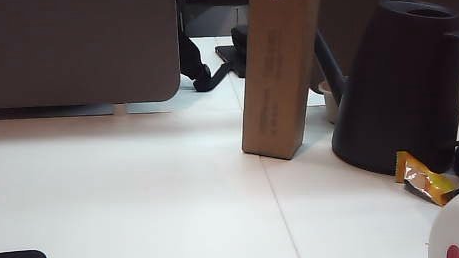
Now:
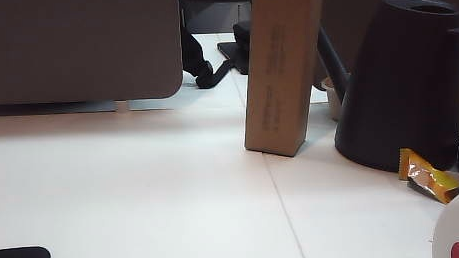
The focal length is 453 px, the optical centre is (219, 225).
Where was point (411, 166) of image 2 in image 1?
[408, 169]
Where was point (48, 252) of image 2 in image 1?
[44, 255]
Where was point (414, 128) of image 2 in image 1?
[410, 131]
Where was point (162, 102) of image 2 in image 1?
[160, 105]
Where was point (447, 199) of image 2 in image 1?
[443, 202]
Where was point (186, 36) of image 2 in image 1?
[184, 39]
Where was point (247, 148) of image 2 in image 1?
[244, 151]
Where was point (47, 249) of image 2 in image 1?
[43, 252]
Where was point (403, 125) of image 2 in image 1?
[400, 128]
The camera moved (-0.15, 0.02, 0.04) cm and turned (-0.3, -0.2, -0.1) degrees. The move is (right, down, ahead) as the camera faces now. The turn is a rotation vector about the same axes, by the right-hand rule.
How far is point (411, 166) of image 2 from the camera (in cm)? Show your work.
Same point in image 1: (408, 169)
Lens distortion: small
Without the rotation = (408, 169) rotated by (0.3, 0.2, 0.1) degrees = (410, 167)
Shift in x = 410 - 411 = -1 px, too small to triangulate
Depth ≈ 49.6 cm
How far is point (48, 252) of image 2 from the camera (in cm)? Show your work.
Same point in image 1: (44, 255)
Lens distortion: small
Without the rotation = (44, 255) rotated by (0.3, 0.2, 0.1) degrees = (46, 252)
Shift in x = 46 - 48 = -2 px, too small to triangulate
Depth ≈ 39.6 cm
